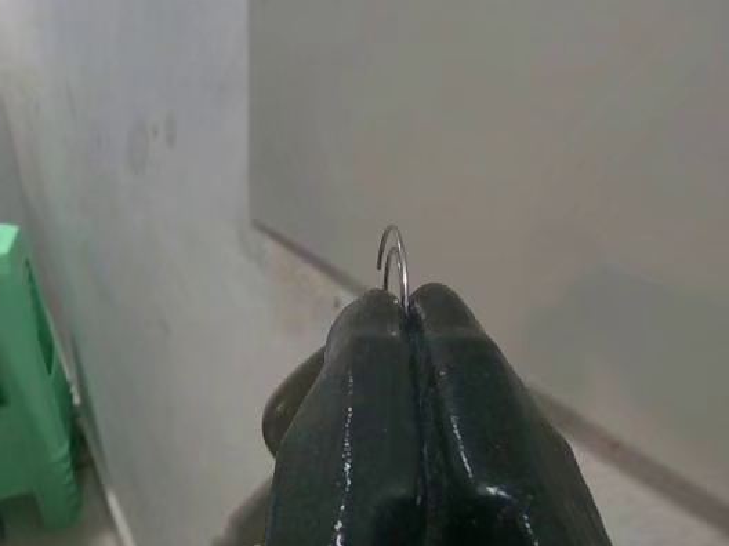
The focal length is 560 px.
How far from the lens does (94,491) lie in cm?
107.7

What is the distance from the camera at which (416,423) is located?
66mm

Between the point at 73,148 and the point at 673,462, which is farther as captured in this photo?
the point at 73,148

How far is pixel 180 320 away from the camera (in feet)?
1.71

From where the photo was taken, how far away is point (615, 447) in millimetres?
156

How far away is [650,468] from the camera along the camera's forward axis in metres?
0.15

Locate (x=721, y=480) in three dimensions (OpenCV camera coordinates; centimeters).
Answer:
(8.5, 5.0, 13.4)

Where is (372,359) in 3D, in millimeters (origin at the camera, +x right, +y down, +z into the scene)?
(1, 11, 70)

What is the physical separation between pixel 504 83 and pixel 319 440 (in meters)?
0.14

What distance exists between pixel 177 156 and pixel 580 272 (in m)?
0.37

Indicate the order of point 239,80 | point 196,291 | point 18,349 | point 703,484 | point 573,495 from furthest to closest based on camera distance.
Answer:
point 18,349 → point 196,291 → point 239,80 → point 703,484 → point 573,495

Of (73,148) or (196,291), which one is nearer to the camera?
(196,291)

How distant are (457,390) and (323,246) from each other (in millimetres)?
215

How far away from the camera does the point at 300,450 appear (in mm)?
62

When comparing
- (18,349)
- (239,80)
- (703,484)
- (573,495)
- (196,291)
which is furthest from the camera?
(18,349)

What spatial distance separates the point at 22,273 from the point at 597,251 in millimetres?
950

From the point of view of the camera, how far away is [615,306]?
14.6 centimetres

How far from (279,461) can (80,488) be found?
1.20m

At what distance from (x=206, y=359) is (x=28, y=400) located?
24.55 inches

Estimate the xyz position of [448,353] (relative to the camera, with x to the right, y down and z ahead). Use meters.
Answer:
(0.010, 0.010, 0.071)

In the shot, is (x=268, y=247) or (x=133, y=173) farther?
(x=133, y=173)

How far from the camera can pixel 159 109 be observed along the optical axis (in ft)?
1.52

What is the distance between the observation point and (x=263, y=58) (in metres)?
0.30
